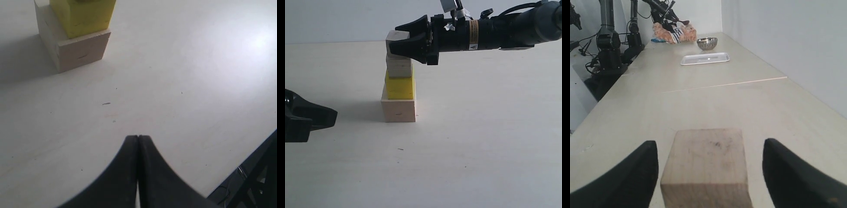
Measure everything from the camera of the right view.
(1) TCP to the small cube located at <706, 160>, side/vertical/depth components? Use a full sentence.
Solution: For the tool tip to get to the small cube located at <706, 160>, move it 0.2 cm to the left, 0.1 cm down and 0.4 cm back.
